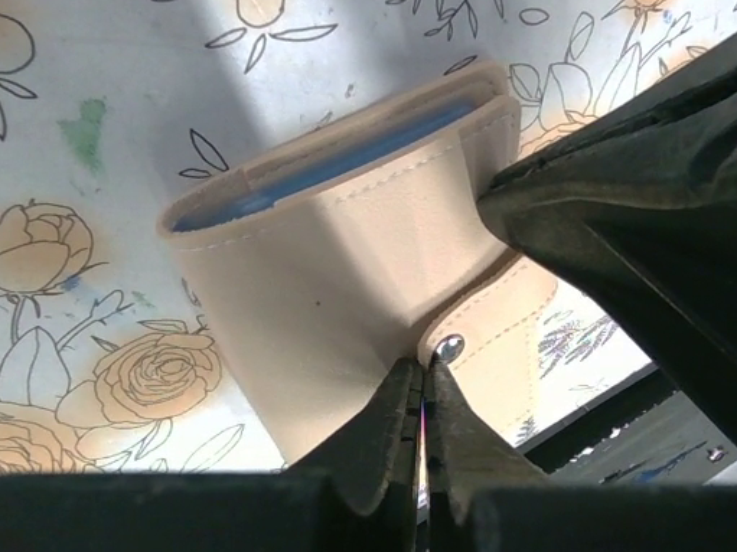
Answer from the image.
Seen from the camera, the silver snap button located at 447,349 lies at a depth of 144 mm.
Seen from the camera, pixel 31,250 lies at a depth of 114 mm.
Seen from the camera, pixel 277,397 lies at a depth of 135 mm.
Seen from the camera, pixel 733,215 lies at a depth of 75 mm.
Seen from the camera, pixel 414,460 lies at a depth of 90 mm.
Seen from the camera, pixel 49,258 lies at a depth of 116 mm.
